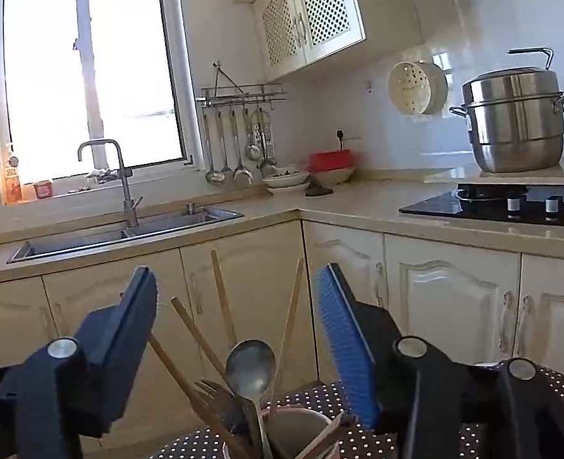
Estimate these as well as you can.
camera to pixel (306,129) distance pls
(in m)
1.991
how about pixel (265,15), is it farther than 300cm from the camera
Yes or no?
No.
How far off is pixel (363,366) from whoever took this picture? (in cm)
8.3
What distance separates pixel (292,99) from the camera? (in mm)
1942
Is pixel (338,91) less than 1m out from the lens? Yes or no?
No.
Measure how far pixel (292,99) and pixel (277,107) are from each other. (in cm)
10.0
